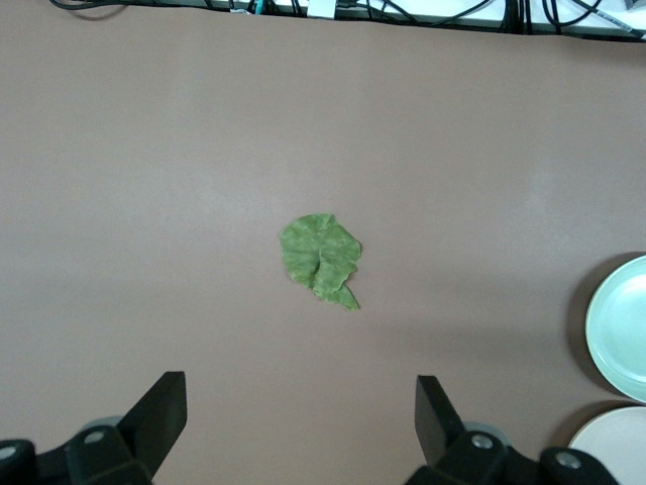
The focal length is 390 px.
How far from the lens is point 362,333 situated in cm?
55.0

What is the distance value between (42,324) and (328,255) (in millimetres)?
448

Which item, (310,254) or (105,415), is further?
(105,415)

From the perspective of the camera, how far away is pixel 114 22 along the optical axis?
57.5cm

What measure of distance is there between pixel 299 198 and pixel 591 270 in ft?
1.349

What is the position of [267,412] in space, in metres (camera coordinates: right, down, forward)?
(-0.084, 0.239, 0.562)

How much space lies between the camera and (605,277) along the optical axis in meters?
0.523

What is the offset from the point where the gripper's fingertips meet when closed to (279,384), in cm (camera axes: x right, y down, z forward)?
(-5.7, 13.5, 39.6)

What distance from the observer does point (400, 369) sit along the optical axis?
1.794 ft

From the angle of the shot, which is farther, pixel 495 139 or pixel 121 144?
pixel 121 144

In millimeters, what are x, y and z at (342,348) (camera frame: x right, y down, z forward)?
(23, 143, 553)

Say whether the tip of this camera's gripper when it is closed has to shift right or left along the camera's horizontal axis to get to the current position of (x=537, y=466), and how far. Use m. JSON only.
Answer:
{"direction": "right", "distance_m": 0.065}

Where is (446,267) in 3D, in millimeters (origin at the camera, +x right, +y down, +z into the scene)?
(166, 28, 540)

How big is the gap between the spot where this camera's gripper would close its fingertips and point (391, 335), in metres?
0.401

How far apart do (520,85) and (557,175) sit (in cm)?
13.3

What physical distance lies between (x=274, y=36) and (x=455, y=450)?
1.920 ft

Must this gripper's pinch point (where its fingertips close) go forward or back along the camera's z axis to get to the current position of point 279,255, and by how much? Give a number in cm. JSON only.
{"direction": "forward", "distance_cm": 39.4}

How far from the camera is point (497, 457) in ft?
0.325

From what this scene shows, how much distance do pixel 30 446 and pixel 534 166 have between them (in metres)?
0.582

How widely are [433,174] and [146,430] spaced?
1.616 ft

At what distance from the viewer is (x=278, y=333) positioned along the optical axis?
56.0 cm

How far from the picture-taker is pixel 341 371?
55.3 cm

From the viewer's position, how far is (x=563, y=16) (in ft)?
1.733

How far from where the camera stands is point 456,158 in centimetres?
53.7
